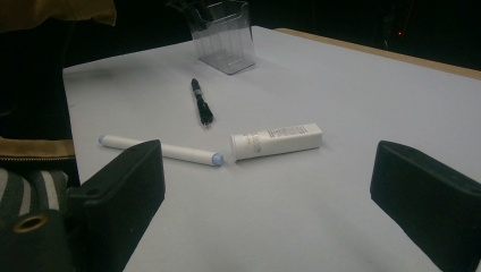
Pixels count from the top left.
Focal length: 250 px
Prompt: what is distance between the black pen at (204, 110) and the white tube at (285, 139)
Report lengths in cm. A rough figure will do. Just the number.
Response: 12

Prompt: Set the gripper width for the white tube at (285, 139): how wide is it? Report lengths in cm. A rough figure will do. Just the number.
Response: 2

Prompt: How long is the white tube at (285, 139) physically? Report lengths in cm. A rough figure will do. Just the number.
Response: 9

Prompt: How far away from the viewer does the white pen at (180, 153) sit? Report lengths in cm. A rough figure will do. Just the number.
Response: 24

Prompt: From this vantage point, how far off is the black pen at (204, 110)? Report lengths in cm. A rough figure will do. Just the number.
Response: 31

